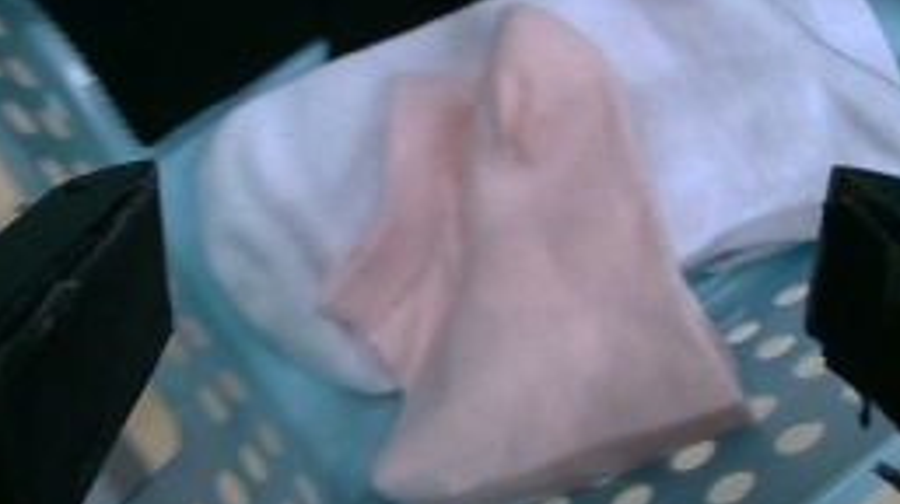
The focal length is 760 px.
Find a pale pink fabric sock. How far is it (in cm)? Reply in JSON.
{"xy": [509, 288], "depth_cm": 16.5}
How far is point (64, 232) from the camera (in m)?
0.077
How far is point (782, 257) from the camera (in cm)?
19.4
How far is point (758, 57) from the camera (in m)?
0.171
